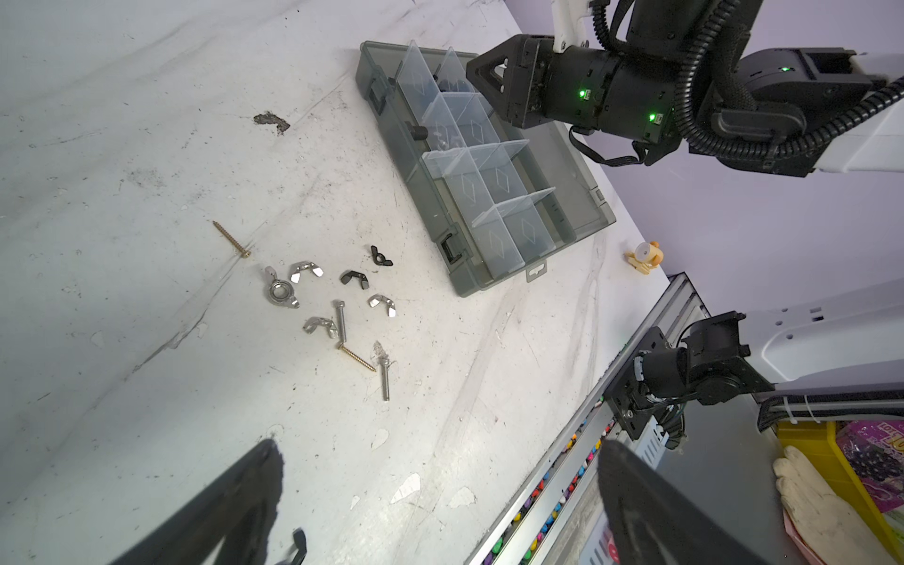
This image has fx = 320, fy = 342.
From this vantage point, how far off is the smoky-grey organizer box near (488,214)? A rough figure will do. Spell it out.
three hundred seventy-five millimetres
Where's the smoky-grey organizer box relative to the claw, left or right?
right
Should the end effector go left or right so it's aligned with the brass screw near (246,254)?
left
